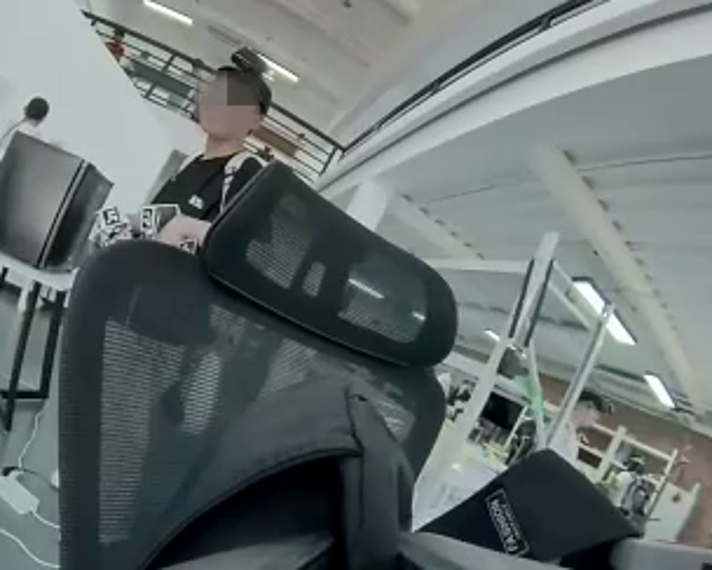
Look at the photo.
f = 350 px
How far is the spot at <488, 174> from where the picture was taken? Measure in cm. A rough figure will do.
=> It's 263 cm away.
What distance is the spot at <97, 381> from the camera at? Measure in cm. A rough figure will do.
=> I'd estimate 27 cm.
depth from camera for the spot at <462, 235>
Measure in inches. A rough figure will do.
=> The camera is 157 in from the spot at <462, 235>.
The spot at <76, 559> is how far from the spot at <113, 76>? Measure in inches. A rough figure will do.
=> Best guess: 157 in.
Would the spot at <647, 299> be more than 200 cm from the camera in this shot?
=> yes
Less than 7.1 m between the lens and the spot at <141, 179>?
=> yes
